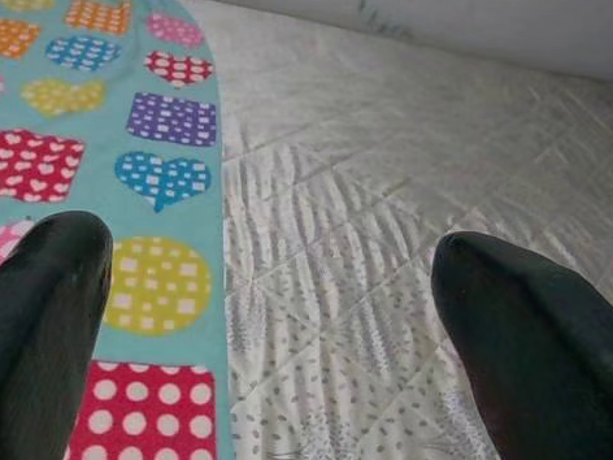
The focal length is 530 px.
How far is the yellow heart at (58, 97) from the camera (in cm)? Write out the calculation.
Physical size ≈ 11.1 cm
Endpoints: (22, 97), (103, 97)
Apparent size = 103 - 22 = 81 px
Depth = focal length * physical size / apparent size = 530 * 11.1 / 81 = 72.6 cm
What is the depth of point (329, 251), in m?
0.634
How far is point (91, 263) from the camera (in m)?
0.087
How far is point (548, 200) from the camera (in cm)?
84.9
